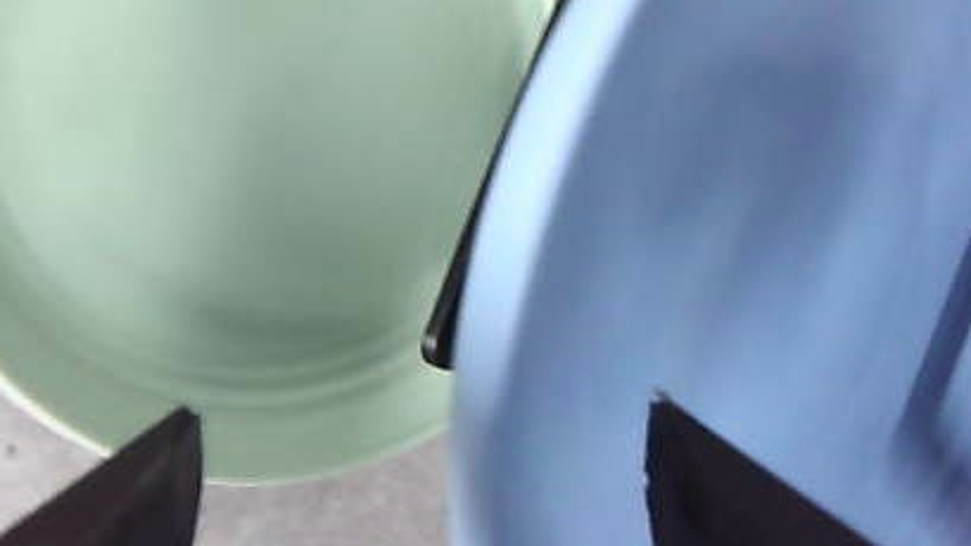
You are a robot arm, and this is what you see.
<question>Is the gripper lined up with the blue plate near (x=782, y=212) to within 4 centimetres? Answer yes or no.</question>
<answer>No</answer>
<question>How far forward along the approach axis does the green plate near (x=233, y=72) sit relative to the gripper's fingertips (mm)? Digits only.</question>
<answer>150</answer>
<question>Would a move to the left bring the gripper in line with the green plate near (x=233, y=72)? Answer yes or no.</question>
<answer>Yes</answer>
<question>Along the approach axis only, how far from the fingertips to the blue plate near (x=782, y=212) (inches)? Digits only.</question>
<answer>2.7</answer>
